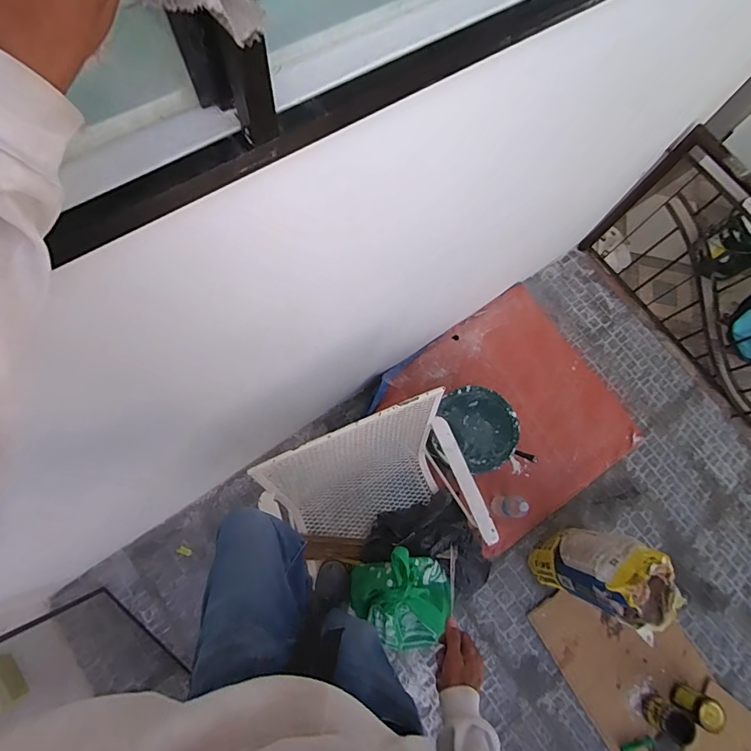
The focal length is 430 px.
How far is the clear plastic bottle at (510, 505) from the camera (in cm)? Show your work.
Opposite edges: (490, 506), (529, 506)
Actual size ≈ 15.0 cm
Size in the image = 529 - 490 = 39 px
Depth = focal length * actual size / size in the image = 430 * 15.0 / 39 = 165.4 cm
